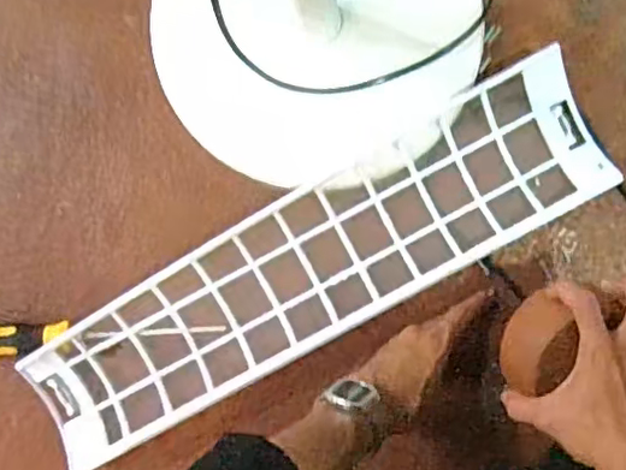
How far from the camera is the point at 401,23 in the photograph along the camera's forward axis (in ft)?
2.029

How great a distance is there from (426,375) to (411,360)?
17mm

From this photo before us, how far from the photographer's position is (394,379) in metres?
0.551

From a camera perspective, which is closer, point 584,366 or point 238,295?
point 584,366

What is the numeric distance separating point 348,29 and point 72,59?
0.252m

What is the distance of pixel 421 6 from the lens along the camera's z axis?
0.614 m

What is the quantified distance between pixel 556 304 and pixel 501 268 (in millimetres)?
128

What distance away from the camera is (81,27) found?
2.140 feet

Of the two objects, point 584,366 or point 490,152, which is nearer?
point 584,366

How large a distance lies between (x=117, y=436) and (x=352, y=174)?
306mm

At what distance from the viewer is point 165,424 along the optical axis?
0.627 m

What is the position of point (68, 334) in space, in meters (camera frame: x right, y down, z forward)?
(-0.209, 0.085, 0.628)

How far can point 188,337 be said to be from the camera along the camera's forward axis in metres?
0.644

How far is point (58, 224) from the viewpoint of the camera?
2.195ft

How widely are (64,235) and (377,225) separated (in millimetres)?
288

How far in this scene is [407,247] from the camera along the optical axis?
0.630 m

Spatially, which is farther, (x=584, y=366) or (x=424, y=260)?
(x=424, y=260)

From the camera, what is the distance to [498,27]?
24.53 inches

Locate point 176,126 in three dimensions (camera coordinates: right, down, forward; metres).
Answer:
(-0.121, -0.097, 0.643)

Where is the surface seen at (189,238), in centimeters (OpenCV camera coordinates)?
(-11.0, 0.3, 65.2)

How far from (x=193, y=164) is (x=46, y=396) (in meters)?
0.239
